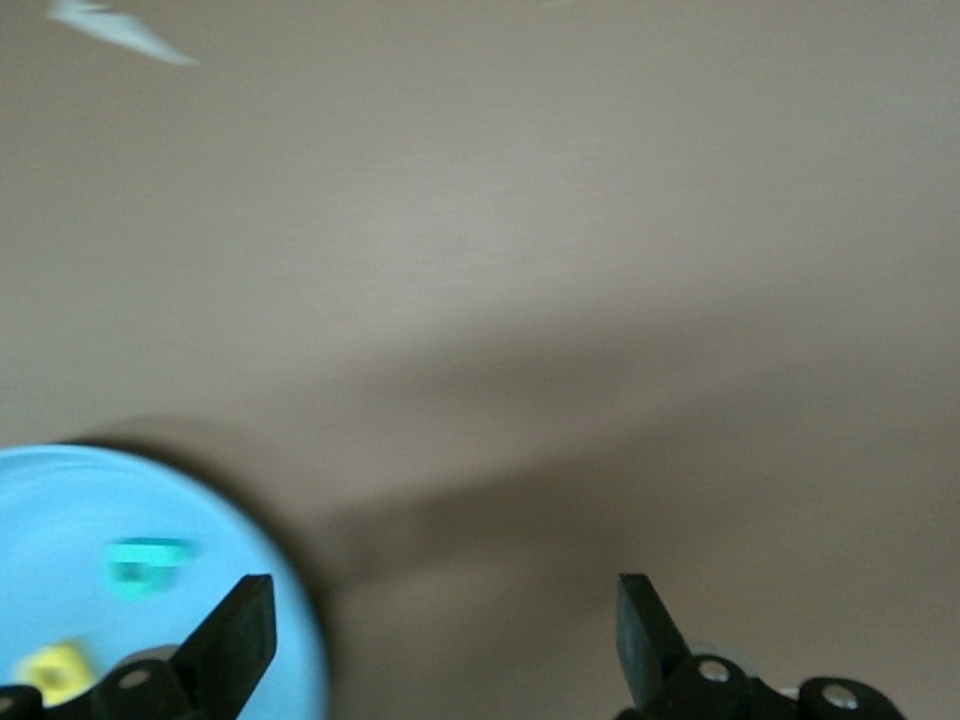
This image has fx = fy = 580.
What is the depth gap between the gripper fingertips and the blue plate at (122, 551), along the approach direction only (cm)? Round it.
7 centimeters

